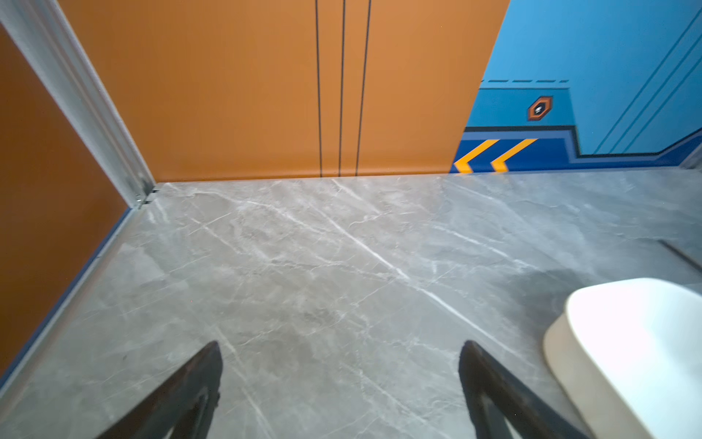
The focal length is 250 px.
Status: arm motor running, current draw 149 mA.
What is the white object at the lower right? It looks like a white bin or tub, only partly in view.
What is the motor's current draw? The motor's current draw is 149 mA.
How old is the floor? I can't tell the floor's age from a photo.
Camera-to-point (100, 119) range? 37.9 centimetres
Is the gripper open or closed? The gripper is open.
